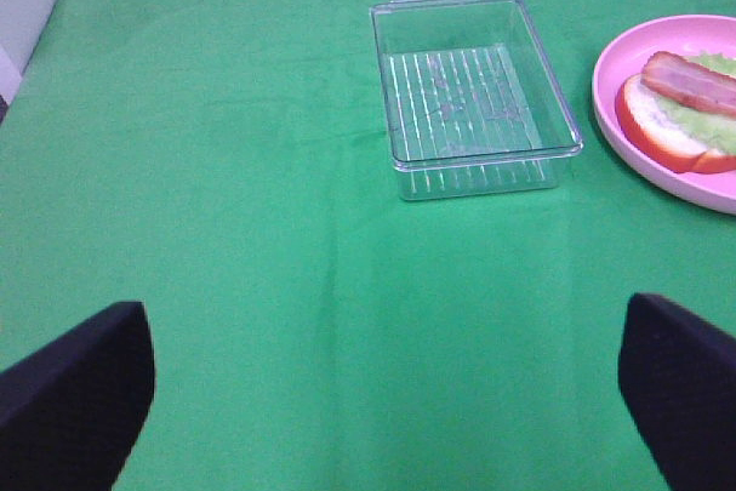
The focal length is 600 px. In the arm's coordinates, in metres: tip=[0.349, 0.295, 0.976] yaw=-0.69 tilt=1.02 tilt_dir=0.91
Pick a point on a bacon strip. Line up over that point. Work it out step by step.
Bacon strip: pixel (699, 87)
Spot straight below the gripper: below the picture
Gap right in the picture ~ 0.242 m
Gap up in the picture ~ 0.297 m
Picture right, in the arm's axes = (cos(yaw), sin(yaw)) = (cos(-0.69), sin(-0.69)) = (0.771, -0.637)
Picture up, in the arm's axes = (-sin(yaw), cos(yaw)) = (0.637, 0.771)
Move = gap right * picture right + gap up * picture up = 0.242 * (0.771, -0.637) + 0.297 * (0.637, 0.771) = (0.376, 0.075) m
Goal = tip + move = (0.349, 0.295) + (0.376, 0.075) = (0.725, 0.370) m
Length of the move = sqrt(0.376**2 + 0.075**2) = 0.383 m
Lined up before moving (within 0.02 m)? 0.383 >= 0.02, so no
